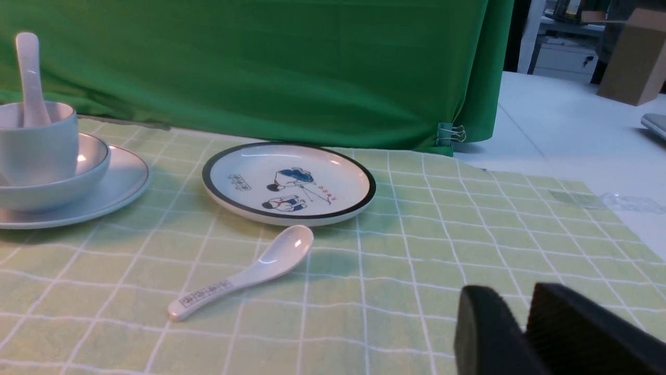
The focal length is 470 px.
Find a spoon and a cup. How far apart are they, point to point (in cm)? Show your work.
Spoon: at (287, 250), depth ≈ 41.5 cm
Cup: at (40, 147), depth ≈ 40.9 cm
Offset in the image plane ≈ 23.1 cm
Depth offset = 41.5 - 40.9 = 0.6 cm
Distance = √(offset in the image plane² + depth offset²) = √(23.1² + 0.6²) = 23.1 cm
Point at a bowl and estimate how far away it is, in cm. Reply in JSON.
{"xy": [35, 198], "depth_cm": 40.6}
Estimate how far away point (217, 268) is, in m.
0.40
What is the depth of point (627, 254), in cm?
47.5
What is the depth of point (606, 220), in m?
0.53
